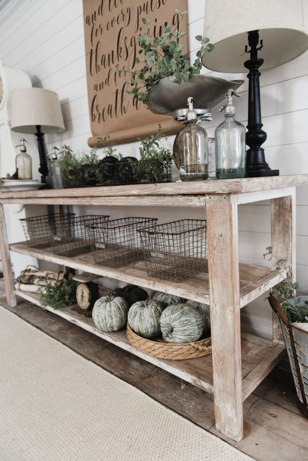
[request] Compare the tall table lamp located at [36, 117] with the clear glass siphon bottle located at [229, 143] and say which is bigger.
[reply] tall table lamp
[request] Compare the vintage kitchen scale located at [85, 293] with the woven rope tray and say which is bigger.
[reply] woven rope tray
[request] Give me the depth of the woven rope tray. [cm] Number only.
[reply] 169
